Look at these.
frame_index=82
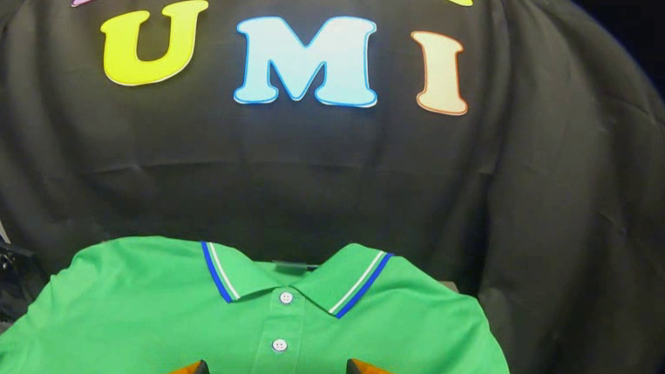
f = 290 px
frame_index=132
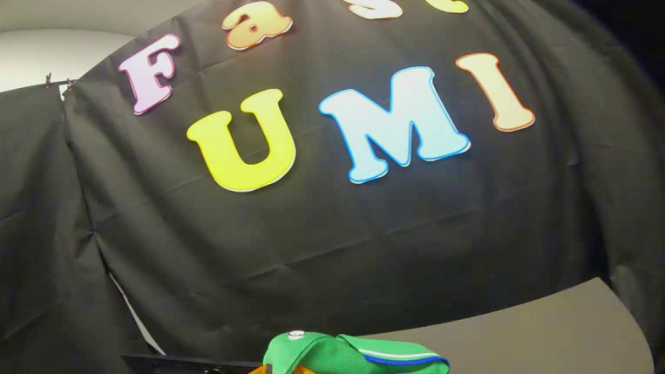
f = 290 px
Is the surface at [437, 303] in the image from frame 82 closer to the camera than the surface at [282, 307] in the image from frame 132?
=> Yes.
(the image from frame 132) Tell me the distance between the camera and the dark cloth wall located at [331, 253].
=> About 0.826 m.
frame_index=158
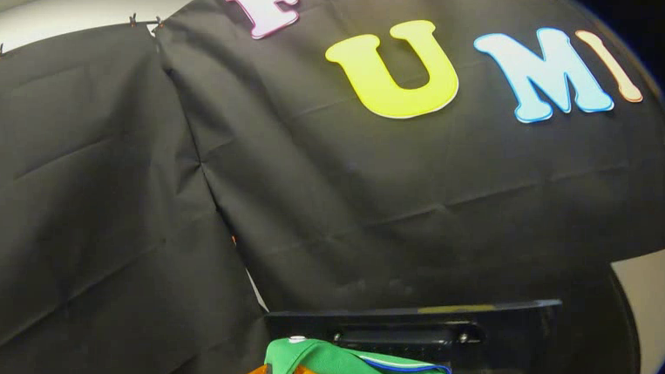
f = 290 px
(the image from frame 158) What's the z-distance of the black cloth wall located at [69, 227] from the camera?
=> About 0.448 m.
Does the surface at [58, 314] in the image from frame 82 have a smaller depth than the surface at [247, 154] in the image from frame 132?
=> Yes.
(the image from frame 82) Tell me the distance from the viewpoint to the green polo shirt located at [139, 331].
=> About 0.136 m.
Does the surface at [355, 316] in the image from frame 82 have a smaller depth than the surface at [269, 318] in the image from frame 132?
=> Yes.
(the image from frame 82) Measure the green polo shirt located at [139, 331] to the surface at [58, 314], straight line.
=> About 0.082 m.
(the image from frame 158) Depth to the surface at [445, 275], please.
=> About 0.733 m.
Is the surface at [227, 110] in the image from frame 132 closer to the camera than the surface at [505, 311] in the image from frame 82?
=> No.
